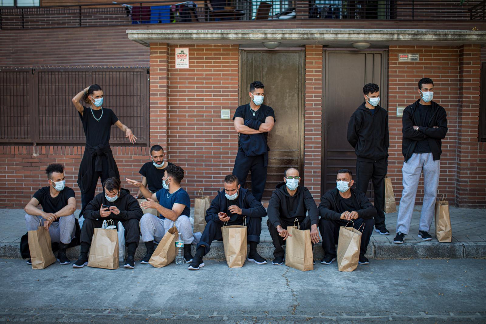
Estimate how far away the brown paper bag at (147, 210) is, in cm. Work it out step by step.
Edge pixels: (140, 198), (158, 216)
Actual size ≈ 34.9 cm
Size in the image = √((158 - 140)² + (216 - 198)²) = 25 px
Focal length ≈ 470 px
Distance = focal length × actual size / size in the image = 470 × 34.9 / 25 = 656.1 cm
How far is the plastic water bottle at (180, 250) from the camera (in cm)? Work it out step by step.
Edge pixels: (180, 233), (180, 264)
Actual size ≈ 39.1 cm
Size in the image = 264 - 233 = 31 px
Distance = focal length × actual size / size in the image = 470 × 39.1 / 31 = 592.8 cm
